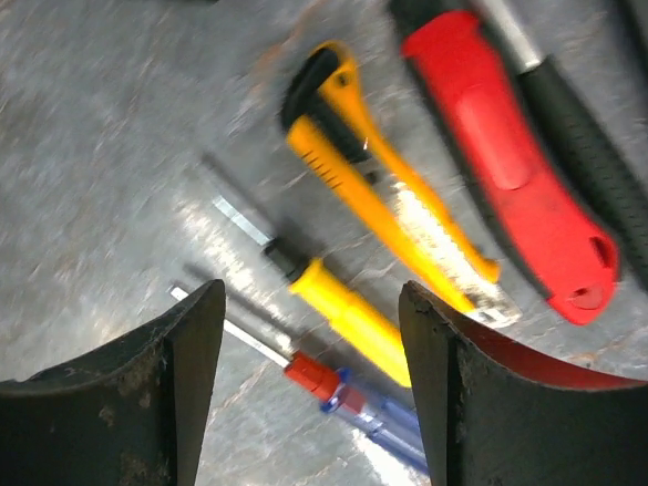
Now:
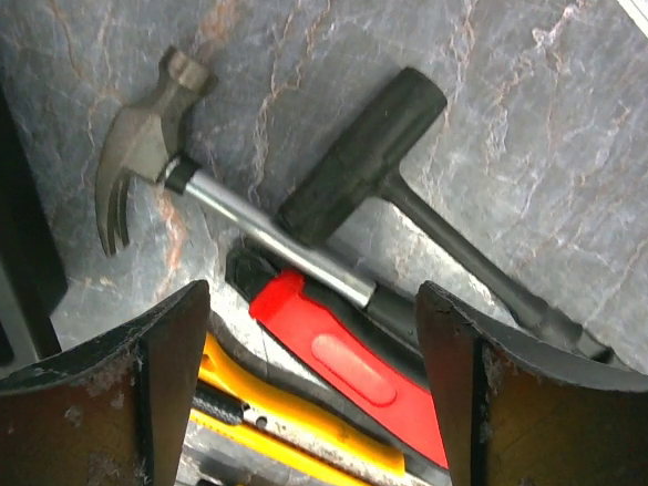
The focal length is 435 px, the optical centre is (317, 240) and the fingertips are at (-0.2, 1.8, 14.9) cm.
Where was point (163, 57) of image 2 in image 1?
out of view
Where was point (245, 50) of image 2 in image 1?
out of view
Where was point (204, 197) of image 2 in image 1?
out of view
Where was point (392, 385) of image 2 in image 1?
[528, 166]
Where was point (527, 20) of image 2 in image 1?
out of view
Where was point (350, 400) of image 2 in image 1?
[476, 174]
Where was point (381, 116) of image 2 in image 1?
out of view
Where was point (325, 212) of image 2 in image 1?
out of view
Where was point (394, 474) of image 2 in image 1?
[484, 279]
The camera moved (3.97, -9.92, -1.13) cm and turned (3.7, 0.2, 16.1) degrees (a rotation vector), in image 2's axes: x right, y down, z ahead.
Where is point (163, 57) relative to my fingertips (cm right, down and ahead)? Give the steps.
Same point in image 1: out of view, so can't triangulate
Depth by eye ≈ 15.0 cm
Right of the camera = (x − centre x) × depth / focal length = (163 − 317) × 15.0 / 435 = -5.3 cm
Down from the camera = (y − centre y) × depth / focal length = (57 − 240) × 15.0 / 435 = -6.3 cm
Offset = (right, down, depth) − fingertips = (-5.3, -6.3, 15.0) − (-0.2, 1.8, 14.9) = (-5.1, -8.1, 0.1) cm
Is that point where the fingertips would close? no
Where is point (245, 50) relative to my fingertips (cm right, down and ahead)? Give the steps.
Same point in image 1: out of view, so can't triangulate
Depth by eye ≈ 16.3 cm
Right of the camera = (x − centre x) × depth / focal length = (245 − 317) × 16.3 / 435 = -2.7 cm
Down from the camera = (y − centre y) × depth / focal length = (50 − 240) × 16.3 / 435 = -7.1 cm
Offset = (right, down, depth) − fingertips = (-2.7, -7.1, 16.3) − (-0.2, 1.8, 14.9) = (-2.5, -8.9, 1.4) cm
Is that point where the fingertips would close? no
